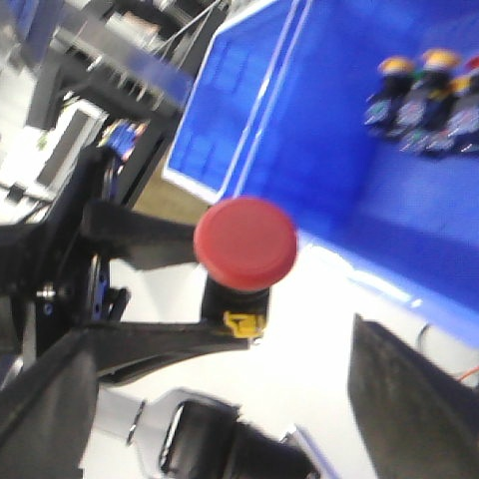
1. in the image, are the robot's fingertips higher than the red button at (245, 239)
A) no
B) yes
A)
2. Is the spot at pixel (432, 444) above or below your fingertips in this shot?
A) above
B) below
B)
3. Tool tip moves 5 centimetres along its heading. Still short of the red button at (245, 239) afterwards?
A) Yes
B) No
A)
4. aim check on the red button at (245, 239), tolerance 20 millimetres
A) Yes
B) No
A)
